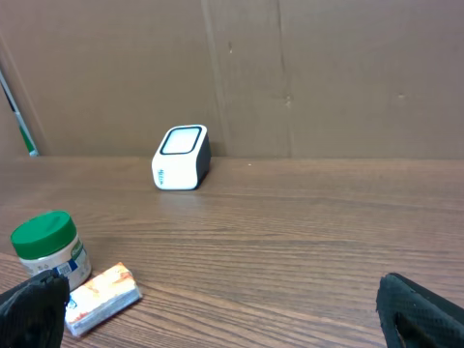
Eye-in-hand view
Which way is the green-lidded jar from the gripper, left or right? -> left
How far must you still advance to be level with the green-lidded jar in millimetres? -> 205
